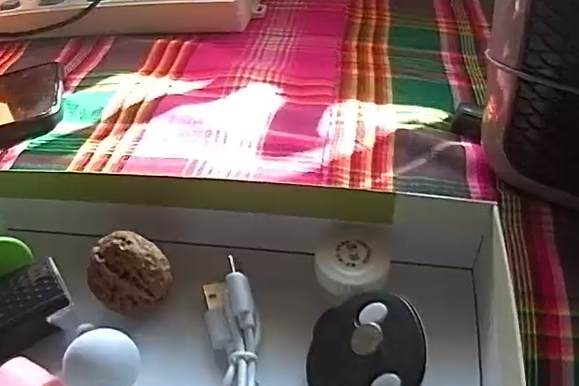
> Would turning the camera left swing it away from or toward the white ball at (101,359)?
toward
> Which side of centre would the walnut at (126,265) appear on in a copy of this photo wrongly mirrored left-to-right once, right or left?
right
